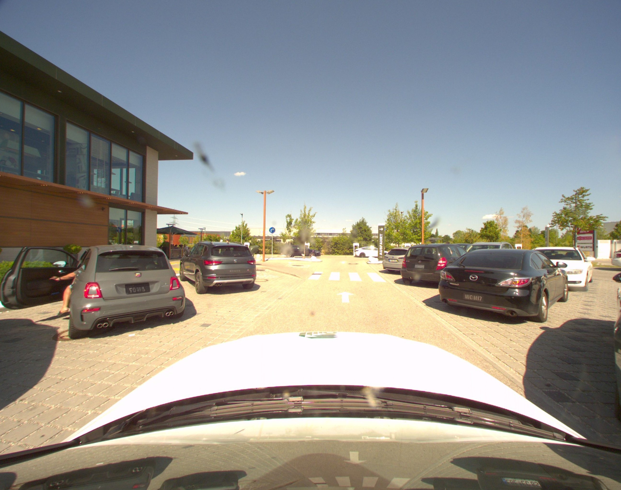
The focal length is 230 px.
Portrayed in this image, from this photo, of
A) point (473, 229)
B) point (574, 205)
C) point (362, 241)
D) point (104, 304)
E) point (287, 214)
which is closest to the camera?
point (104, 304)

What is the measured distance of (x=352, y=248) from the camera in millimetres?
34921

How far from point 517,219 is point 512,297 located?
2231 inches

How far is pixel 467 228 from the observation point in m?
53.4

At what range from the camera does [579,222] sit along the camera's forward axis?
18.4 meters

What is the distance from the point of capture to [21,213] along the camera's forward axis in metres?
10.8

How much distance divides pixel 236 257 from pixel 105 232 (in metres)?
13.0

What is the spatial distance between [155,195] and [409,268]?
64.4ft

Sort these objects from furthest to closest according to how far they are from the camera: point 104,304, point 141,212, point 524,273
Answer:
1. point 141,212
2. point 524,273
3. point 104,304

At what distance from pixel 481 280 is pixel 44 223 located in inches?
724

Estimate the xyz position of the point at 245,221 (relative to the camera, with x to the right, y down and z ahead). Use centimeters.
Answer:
(-1258, -400, 4211)

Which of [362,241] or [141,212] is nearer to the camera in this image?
[141,212]

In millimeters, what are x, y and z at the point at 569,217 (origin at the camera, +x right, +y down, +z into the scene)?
(20492, -2073, 18685)

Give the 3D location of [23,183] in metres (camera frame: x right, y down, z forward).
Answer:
(-13.03, -2.64, 10.40)

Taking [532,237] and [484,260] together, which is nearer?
[484,260]

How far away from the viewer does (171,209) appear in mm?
18179

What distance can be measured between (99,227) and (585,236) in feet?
159

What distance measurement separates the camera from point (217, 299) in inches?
255

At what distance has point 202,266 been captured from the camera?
22.6ft

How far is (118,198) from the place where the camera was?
1382 centimetres

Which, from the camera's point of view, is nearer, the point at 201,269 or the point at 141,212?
the point at 201,269

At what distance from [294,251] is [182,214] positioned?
1140 centimetres

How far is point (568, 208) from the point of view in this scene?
1936 centimetres
